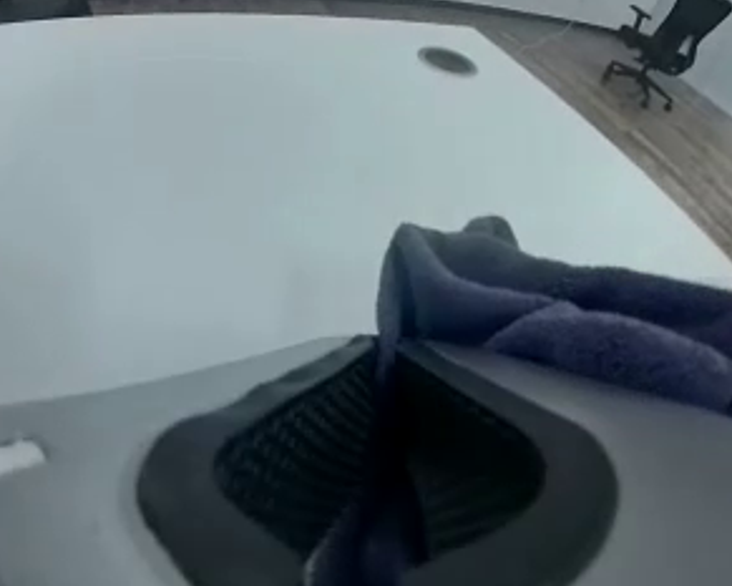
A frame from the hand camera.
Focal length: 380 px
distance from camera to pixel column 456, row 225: 20.0 cm
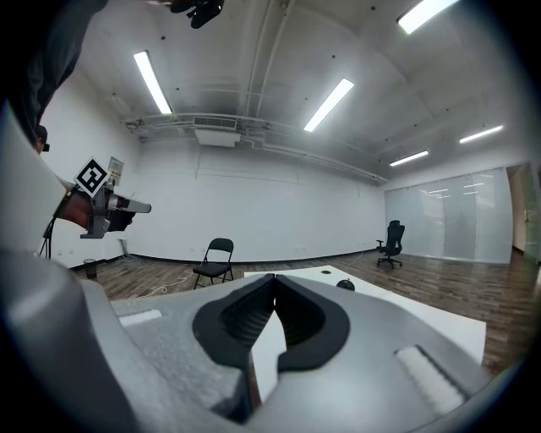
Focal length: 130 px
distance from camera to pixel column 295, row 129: 265.0 cm
